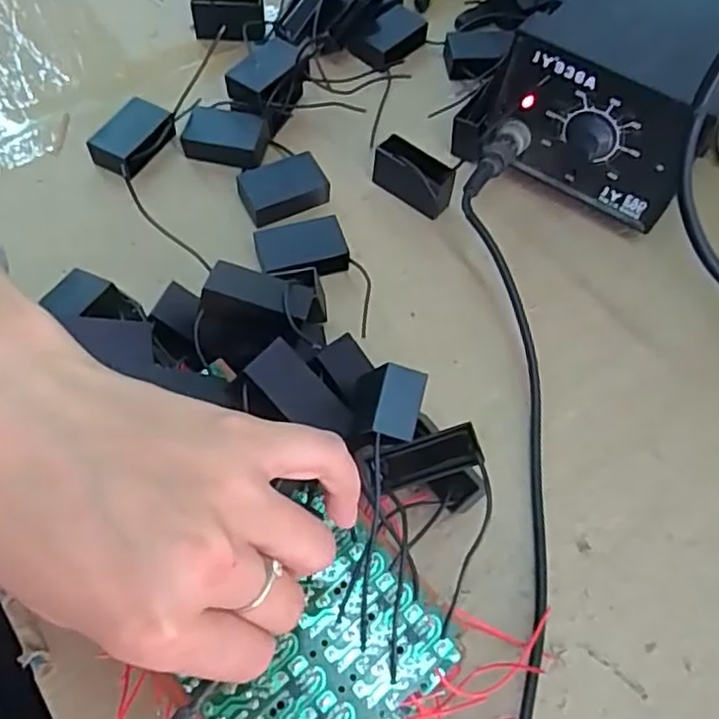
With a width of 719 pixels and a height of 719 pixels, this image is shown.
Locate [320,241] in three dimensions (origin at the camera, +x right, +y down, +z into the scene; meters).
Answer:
(-0.022, -0.066, 0.368)

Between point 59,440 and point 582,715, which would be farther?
point 582,715

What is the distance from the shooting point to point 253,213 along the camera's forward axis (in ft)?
1.24

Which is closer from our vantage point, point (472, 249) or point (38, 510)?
point (38, 510)

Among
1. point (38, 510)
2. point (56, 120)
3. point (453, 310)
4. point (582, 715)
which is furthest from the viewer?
point (56, 120)

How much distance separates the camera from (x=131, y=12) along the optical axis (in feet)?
1.58

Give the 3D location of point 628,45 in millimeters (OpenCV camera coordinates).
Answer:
(139, -162, 342)

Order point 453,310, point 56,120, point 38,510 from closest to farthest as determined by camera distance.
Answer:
point 38,510, point 453,310, point 56,120

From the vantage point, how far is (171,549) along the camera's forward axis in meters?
0.17

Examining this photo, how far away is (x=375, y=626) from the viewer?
0.835ft

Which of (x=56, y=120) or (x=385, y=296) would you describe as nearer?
(x=385, y=296)

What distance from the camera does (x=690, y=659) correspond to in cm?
28.8

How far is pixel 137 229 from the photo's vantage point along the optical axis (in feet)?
1.26

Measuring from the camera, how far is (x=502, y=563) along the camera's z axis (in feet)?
1.00

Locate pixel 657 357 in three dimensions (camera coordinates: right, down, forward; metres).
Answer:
(0.164, -0.001, 0.365)

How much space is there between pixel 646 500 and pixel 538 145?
0.682 ft

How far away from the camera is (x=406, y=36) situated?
1.521 ft

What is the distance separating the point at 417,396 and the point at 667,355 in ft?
0.59

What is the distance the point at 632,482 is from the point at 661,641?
7.2cm

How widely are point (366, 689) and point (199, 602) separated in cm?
9.6

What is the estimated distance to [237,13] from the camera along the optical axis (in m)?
0.44

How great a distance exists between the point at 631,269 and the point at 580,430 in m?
0.12

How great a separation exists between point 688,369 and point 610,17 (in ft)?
0.64
